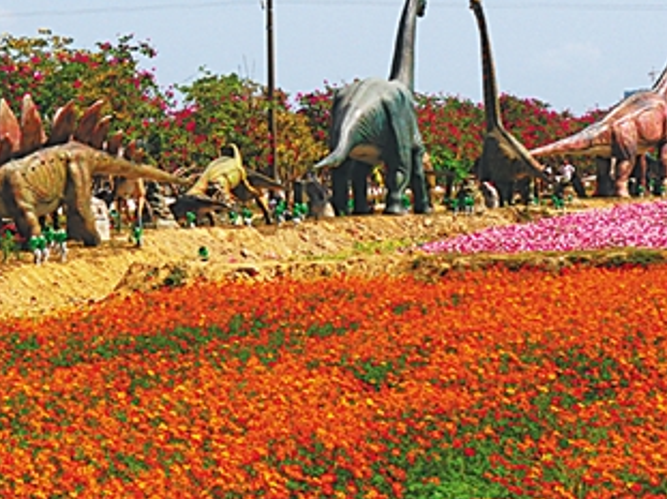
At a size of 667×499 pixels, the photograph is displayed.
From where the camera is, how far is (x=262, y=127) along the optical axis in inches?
1753

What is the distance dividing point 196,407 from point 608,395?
2973 mm

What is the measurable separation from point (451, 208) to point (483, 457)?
2783 cm

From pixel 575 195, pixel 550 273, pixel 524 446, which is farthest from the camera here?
pixel 575 195

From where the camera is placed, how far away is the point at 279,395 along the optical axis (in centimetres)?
1159

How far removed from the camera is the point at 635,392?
1144 centimetres

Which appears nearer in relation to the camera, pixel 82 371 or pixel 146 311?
pixel 82 371

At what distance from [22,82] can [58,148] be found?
1188 cm

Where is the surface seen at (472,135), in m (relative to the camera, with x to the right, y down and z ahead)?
(4.99, -4.08, 57.71)

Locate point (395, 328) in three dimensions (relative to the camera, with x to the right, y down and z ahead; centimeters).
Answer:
(55, 71, 1414)

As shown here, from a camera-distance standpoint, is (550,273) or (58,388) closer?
(58,388)

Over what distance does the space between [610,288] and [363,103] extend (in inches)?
666

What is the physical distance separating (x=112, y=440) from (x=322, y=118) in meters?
41.0

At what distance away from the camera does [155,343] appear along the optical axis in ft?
46.3

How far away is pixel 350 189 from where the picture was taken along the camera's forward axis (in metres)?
35.8

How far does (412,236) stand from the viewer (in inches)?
1235

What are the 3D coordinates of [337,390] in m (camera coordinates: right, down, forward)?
(0.03, 1.05, 11.78)

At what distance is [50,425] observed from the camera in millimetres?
10739

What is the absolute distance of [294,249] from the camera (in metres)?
29.5

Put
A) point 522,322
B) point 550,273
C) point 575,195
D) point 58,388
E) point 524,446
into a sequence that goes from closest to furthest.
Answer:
point 524,446, point 58,388, point 522,322, point 550,273, point 575,195

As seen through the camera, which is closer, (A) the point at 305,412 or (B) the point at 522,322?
(A) the point at 305,412

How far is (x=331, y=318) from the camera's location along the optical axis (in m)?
15.0

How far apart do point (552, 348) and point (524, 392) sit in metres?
1.44
